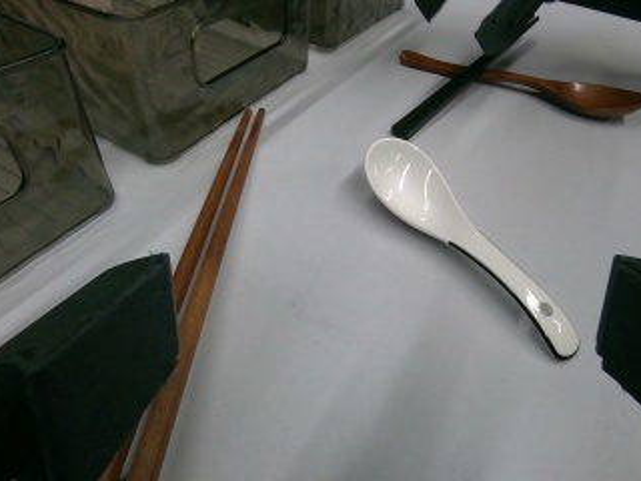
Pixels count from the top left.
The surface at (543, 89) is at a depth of 12.3 in.
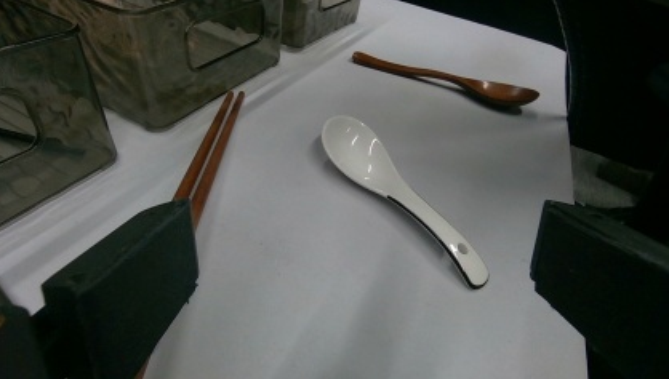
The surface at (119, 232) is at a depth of 2.7 in.
